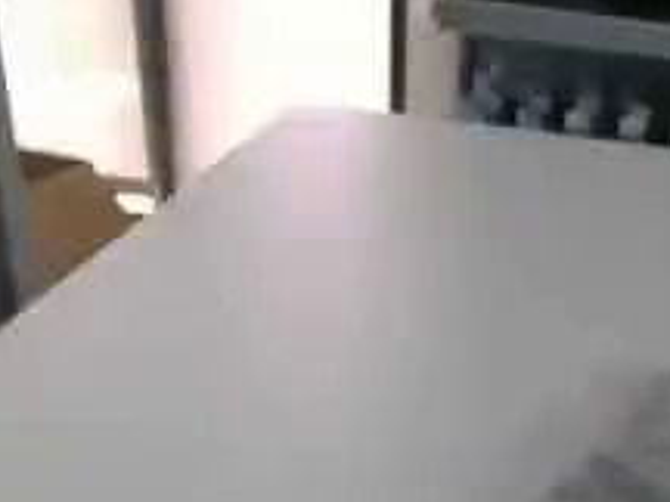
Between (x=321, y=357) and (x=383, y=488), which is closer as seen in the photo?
(x=383, y=488)

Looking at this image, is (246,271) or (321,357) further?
(246,271)

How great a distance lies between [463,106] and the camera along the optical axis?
1.465 meters

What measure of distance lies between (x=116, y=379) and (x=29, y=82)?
208.6cm

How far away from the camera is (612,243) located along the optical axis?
1.423ft

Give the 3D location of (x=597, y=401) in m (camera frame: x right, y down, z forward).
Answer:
(0.081, 0.047, 0.312)

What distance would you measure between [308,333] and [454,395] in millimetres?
63

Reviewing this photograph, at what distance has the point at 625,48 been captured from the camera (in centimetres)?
127.0

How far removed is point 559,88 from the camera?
1.513 metres

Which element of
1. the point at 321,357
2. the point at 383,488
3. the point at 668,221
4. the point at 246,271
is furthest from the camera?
the point at 668,221

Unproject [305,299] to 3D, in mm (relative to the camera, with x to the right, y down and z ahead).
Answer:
(-9, 18, 383)

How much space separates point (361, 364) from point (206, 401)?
5.1 cm

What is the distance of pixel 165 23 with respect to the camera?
2.140 meters

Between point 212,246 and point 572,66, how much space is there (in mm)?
1191

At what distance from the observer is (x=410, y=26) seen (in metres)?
1.351

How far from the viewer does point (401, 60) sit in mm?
1268

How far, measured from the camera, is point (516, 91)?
4.957 ft

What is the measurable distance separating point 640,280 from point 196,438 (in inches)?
7.48

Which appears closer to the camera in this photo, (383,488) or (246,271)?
(383,488)

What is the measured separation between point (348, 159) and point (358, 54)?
1.572 m

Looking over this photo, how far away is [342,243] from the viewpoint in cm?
43.2

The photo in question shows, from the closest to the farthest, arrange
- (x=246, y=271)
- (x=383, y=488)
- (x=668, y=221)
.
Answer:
(x=383, y=488) < (x=246, y=271) < (x=668, y=221)

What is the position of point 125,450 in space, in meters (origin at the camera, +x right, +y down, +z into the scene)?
(-0.055, 0.055, 0.295)
